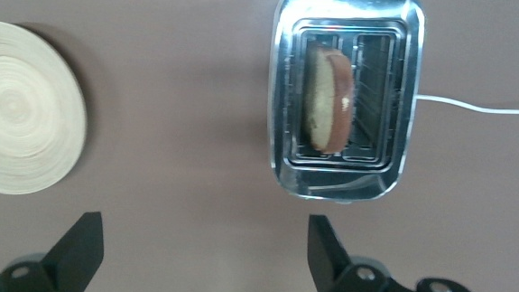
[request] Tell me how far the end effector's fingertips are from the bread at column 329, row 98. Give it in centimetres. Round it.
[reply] 21 cm
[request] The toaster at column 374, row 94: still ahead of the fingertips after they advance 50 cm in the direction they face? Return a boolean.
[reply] False
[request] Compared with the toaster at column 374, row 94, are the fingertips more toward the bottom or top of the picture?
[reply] Bottom
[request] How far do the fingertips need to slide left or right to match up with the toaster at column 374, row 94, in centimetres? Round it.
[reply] Right by 18 cm
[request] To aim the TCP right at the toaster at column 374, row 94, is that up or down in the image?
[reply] Up
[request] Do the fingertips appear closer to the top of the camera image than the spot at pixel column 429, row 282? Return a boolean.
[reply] True
